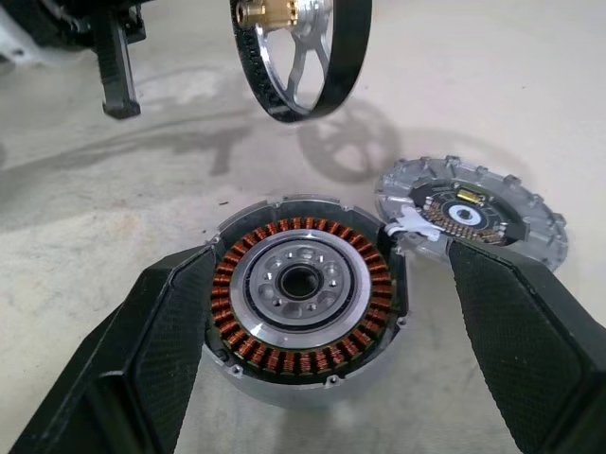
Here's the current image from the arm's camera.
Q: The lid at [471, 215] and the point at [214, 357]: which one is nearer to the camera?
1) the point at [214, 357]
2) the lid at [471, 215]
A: 1
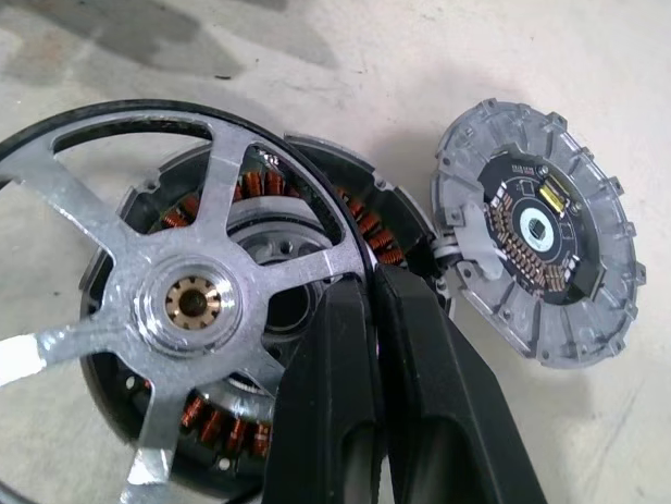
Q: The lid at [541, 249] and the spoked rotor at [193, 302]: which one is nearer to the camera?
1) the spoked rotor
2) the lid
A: 1
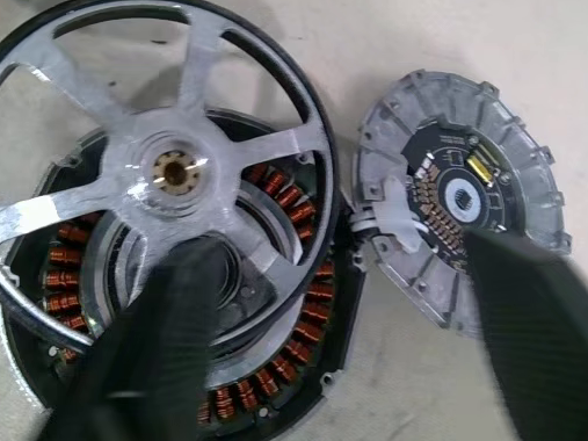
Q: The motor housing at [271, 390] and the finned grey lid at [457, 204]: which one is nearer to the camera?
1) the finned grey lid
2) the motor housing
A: 2
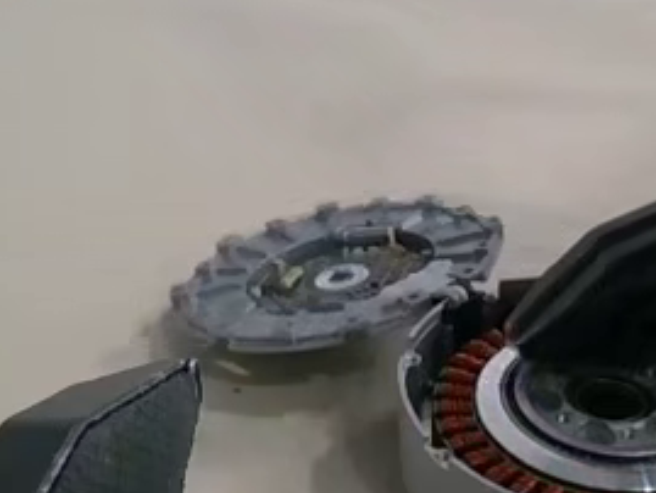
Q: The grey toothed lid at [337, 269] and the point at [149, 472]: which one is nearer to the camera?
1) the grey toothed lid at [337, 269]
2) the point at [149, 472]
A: 2
